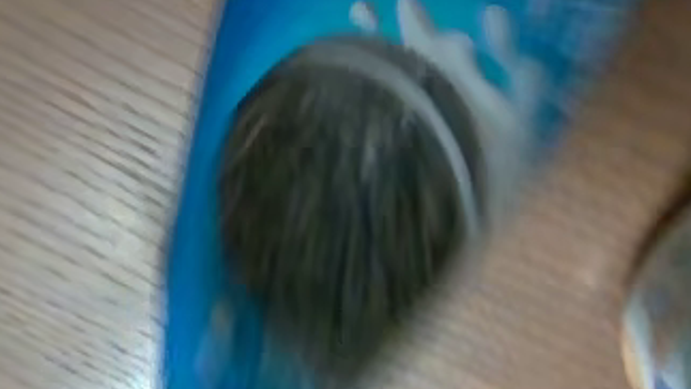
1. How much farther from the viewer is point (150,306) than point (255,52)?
Roughly 0.025 m farther from the camera.
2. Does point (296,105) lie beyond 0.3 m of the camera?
nope
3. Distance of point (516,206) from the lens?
Somewhere near 0.147 m.
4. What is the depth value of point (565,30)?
Roughly 0.132 m.
